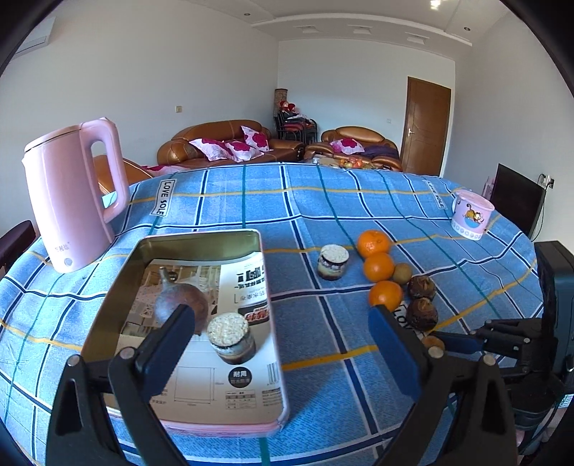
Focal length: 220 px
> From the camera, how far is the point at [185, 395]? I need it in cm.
12.6 cm
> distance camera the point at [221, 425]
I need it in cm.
8.2 cm
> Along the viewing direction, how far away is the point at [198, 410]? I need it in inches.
4.6 in
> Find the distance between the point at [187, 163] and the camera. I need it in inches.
77.7 in
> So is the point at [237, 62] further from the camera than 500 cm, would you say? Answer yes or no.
No
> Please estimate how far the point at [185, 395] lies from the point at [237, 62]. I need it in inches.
154.6 in
